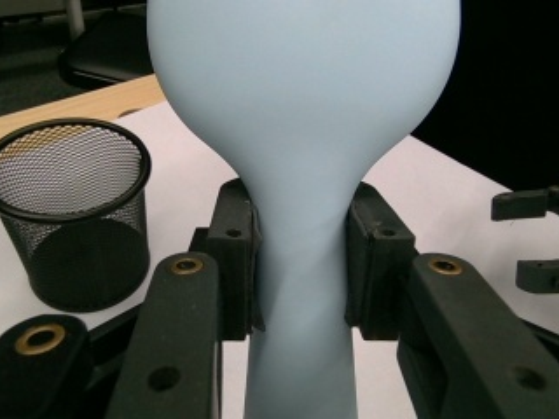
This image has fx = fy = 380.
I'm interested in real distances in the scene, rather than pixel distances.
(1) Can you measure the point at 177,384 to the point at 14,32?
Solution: 227.4 cm or so.
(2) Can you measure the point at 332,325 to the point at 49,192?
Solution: 24.3 cm or so.
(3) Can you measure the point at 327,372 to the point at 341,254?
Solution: 2.7 cm or so.
